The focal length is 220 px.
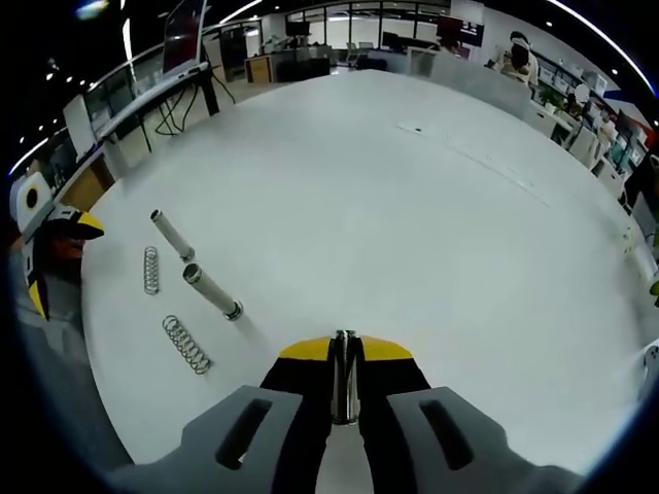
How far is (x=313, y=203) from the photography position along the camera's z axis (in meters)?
0.208

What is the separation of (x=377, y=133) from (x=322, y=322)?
0.946ft

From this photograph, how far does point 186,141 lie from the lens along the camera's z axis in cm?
35.6

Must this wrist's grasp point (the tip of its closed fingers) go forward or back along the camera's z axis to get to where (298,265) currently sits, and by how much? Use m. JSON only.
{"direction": "forward", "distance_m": 0.041}

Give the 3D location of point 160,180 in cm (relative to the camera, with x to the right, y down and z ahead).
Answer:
(-29.8, -10.7, 26.7)

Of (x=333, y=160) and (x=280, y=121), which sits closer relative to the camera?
(x=333, y=160)

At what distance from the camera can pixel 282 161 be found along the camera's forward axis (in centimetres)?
26.0

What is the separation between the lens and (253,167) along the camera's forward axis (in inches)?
10.06

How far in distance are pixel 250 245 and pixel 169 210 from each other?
0.494ft

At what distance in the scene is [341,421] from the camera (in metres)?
0.092

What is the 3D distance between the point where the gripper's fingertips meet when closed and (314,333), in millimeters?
21

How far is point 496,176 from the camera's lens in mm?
244

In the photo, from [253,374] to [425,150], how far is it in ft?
1.064

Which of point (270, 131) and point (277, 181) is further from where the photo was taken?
point (270, 131)

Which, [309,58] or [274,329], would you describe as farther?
[309,58]

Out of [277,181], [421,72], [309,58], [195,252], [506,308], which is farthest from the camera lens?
[309,58]

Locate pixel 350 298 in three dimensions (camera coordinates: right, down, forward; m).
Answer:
(0.009, 0.038, 0.148)

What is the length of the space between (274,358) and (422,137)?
352 mm

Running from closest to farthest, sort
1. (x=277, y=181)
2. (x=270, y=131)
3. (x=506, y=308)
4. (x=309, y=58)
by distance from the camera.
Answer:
1. (x=506, y=308)
2. (x=277, y=181)
3. (x=270, y=131)
4. (x=309, y=58)

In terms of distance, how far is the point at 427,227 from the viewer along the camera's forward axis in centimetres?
18.6

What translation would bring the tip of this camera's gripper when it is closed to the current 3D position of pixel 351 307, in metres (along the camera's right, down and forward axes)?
(0.006, -0.019, 0.019)

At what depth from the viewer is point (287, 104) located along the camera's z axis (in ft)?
1.379

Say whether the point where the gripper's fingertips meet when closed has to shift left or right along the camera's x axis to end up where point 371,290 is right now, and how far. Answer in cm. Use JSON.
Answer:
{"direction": "right", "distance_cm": 2.0}

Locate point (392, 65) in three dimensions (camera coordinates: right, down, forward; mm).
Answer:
(1090, -3507, 3113)

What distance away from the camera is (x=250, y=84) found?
3510mm

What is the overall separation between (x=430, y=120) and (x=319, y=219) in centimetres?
33.8

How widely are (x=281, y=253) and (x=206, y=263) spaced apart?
0.071 meters
